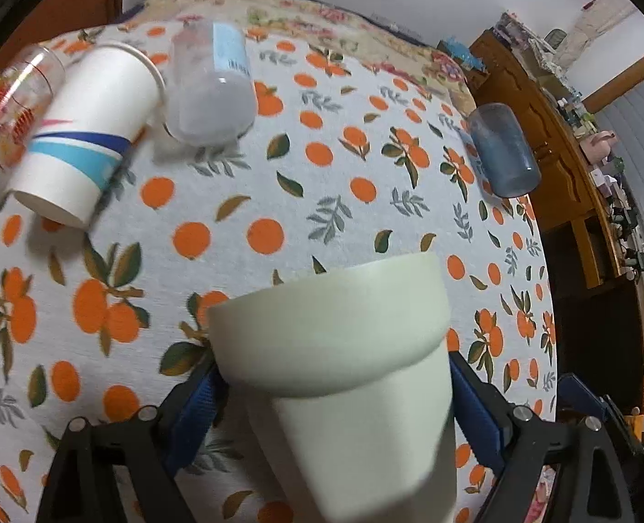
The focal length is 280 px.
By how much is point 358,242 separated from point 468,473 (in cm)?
20.4

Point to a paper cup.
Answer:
(85, 142)

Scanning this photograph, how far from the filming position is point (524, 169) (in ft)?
0.722

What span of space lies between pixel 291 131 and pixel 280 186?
0.163 feet

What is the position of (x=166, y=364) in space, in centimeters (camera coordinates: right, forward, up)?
(-7.7, 11.6, -4.9)

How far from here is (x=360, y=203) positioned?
0.617ft

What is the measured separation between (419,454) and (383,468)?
0.042 feet

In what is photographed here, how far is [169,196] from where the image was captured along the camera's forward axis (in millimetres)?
141

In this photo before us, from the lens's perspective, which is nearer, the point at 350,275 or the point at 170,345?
the point at 350,275

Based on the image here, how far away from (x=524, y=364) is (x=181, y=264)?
0.984ft

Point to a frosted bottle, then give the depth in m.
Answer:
(213, 83), 0.118 m

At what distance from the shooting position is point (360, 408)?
67mm

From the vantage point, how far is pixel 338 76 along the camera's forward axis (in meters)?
0.230

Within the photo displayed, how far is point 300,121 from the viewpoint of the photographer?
0.193 m

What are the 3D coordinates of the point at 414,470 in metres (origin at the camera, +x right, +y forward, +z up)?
(0.028, 0.067, -0.065)

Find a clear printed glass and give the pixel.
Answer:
[2,110]

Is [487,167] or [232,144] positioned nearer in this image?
[232,144]

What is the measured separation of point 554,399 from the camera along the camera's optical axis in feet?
0.730

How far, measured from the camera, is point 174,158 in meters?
0.148

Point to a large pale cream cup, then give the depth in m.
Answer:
(360, 413), 0.067 m

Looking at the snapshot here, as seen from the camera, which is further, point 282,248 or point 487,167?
point 487,167
